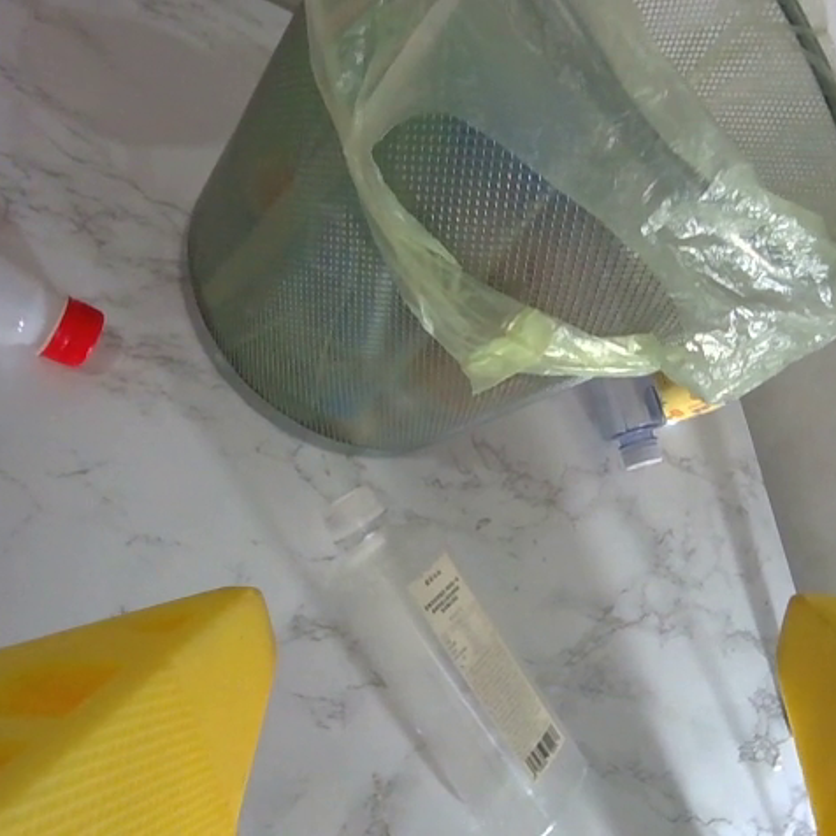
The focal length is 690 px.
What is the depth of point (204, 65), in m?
0.439
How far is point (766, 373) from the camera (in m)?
0.254
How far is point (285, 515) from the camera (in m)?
0.374
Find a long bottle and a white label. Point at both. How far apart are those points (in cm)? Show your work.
Long bottle: at (492, 735), depth ~ 35.0 cm
White label: at (454, 612), depth ~ 35.7 cm
Difference in the image plane ~ 6.5 cm
Depth difference = 35.7 - 35.0 = 0.7 cm
Straight-line distance = sqrt(difference in the image plane**2 + depth difference**2) = sqrt(6.5**2 + 0.7**2) = 6.5 cm
